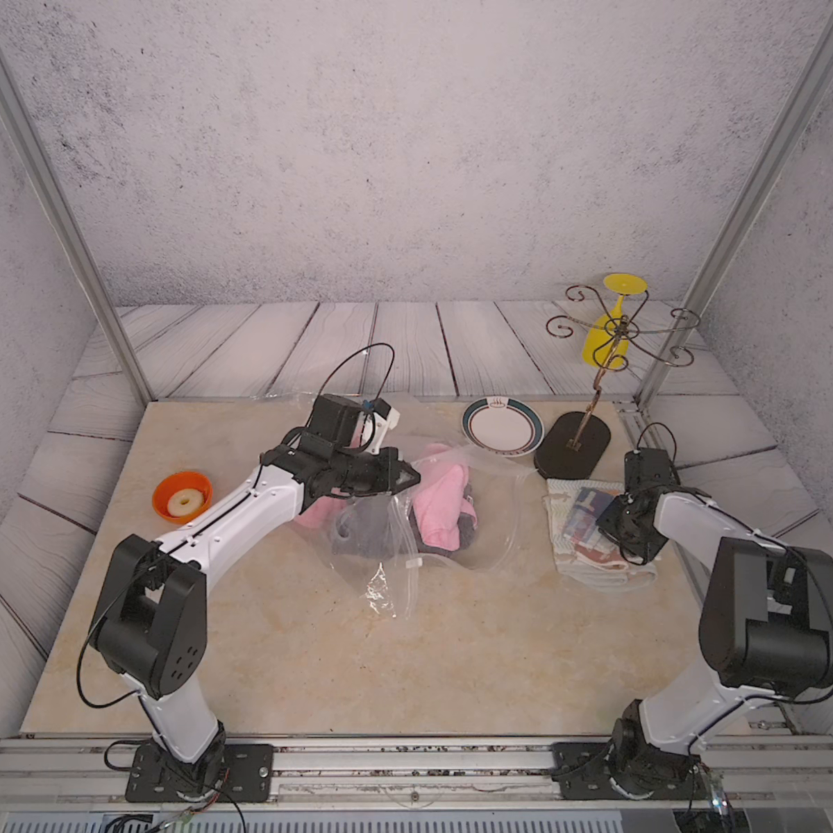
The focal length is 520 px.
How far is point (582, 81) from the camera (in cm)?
78.8
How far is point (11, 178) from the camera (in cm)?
81.7
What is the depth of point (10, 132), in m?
0.803
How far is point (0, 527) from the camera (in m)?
0.773
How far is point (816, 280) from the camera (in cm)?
79.2
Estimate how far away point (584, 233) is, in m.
0.968
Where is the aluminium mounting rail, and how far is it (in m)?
(812, 772), 0.756 m
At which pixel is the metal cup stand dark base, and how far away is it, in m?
(582, 439), 1.111 m
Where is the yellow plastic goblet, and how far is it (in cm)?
(607, 342), 89.2 cm
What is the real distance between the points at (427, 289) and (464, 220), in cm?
15.2
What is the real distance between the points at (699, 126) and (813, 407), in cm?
47.6
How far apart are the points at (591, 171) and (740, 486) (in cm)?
62.1
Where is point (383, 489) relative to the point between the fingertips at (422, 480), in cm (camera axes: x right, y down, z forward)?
-6.4, 0.5, -8.6
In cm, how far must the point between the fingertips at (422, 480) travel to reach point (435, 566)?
14.5
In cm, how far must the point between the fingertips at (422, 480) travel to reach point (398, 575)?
15.3
